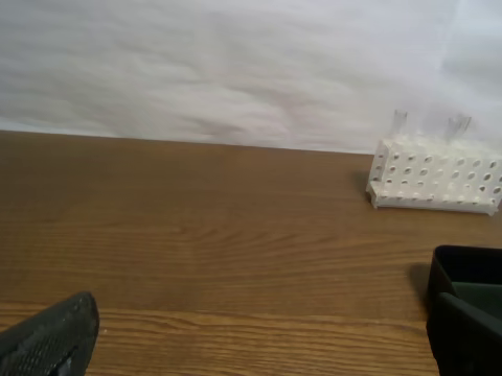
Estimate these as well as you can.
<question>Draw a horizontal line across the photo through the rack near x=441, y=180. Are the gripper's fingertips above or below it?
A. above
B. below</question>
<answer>B. below</answer>
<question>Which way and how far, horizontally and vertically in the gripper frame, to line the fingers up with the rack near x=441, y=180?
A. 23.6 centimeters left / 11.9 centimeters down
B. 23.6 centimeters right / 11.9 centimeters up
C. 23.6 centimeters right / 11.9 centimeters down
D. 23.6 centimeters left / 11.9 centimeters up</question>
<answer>C. 23.6 centimeters right / 11.9 centimeters down</answer>
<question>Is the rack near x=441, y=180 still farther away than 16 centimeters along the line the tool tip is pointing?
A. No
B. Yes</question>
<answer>B. Yes</answer>
